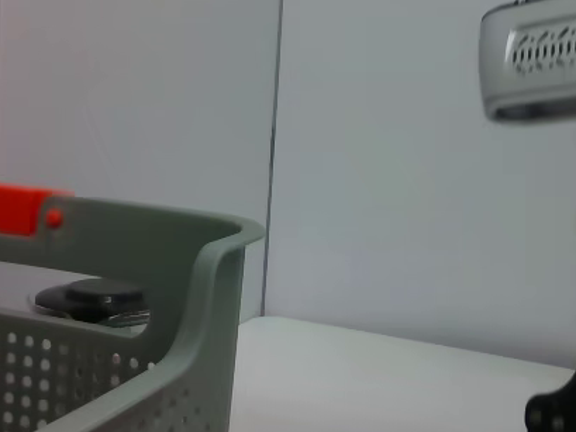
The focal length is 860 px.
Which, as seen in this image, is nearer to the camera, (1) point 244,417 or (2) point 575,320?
(1) point 244,417

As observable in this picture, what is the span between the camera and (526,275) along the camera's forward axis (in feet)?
2.75

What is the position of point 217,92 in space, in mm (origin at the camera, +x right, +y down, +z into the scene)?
(-65, -114, 789)

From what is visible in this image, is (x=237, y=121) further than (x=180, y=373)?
Yes

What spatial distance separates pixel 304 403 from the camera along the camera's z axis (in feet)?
2.25

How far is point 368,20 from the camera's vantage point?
0.85m

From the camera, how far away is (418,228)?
86.4 centimetres

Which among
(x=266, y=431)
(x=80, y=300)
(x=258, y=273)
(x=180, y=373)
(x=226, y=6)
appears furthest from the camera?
(x=258, y=273)

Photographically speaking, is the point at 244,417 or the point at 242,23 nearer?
the point at 244,417

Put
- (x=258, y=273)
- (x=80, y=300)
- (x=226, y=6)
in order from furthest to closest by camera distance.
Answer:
1. (x=258, y=273)
2. (x=226, y=6)
3. (x=80, y=300)

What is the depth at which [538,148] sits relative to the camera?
0.82 metres

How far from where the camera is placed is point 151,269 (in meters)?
0.40

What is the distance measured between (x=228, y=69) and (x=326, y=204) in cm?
18.0

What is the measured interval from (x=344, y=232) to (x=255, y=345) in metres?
0.15

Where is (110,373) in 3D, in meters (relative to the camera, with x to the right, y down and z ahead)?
(-0.084, 0.075, 0.420)

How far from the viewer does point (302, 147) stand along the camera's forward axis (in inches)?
35.04

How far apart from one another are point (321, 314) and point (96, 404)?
65.6cm

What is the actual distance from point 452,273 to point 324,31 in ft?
0.91

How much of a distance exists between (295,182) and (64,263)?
49.1 centimetres

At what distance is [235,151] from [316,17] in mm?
164

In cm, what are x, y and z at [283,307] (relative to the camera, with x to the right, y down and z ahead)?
(-0.4, 9.8, 92.0)

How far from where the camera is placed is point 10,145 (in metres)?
0.57

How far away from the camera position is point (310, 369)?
762 mm
